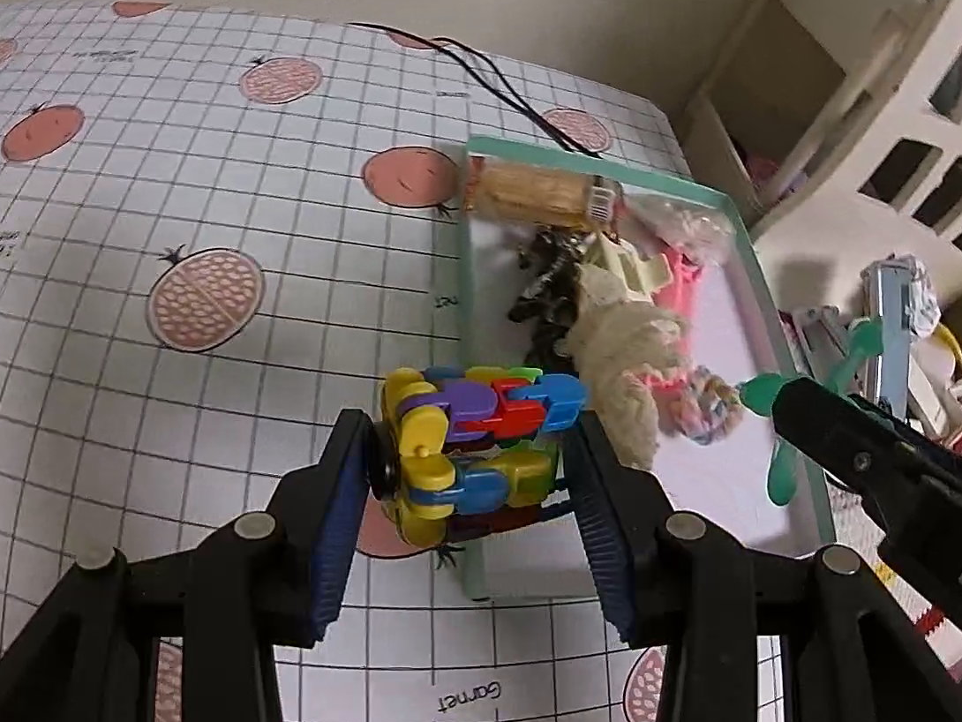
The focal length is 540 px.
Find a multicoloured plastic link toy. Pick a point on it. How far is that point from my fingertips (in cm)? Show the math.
Where the fingertips would meet: pixel (459, 427), depth ≈ 13.1 cm
Multicoloured plastic link toy: pixel (463, 450), depth ≈ 10.5 cm
Ahead = object depth − fingertip depth = 10.5 − 13.1 = -2.6 cm
Right of the fingertips ≈ 0.1 cm
Down from the fingertips ≈ -0.2 cm
Straight-line distance = √(ahead² + right² + down²) = √((-2.6)² + 0.1² + (-0.2)²) = 2.6 cm
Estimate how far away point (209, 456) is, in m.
0.230
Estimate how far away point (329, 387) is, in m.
0.269
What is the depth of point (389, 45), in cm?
47.5
